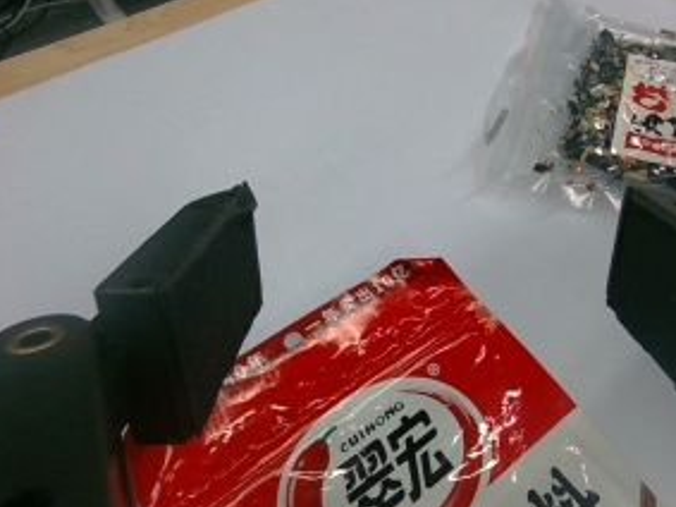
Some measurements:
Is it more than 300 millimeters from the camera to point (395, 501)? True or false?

False

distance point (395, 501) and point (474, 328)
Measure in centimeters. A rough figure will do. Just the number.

8

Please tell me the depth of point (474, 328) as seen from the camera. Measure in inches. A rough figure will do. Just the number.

9

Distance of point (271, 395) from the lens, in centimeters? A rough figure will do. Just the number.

22

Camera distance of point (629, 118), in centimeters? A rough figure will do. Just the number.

28

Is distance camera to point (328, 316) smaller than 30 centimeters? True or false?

True

